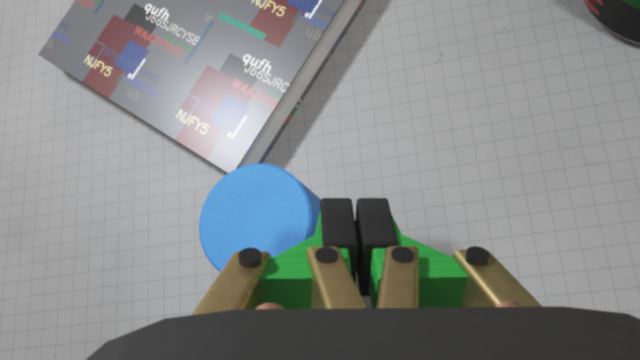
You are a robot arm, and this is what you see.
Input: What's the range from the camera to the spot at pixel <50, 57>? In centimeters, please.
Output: Roughly 28.6 centimeters from the viewpoint.
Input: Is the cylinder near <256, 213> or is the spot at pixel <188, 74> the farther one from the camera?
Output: The spot at pixel <188, 74> is further away.
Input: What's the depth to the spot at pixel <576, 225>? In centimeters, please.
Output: It's 21.7 centimeters away.
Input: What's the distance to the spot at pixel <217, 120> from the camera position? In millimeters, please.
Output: Estimated at 250 millimeters.
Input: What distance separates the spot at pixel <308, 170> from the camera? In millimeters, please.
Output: 252 millimeters, roughly.
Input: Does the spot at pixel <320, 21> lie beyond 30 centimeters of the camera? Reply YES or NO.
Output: NO
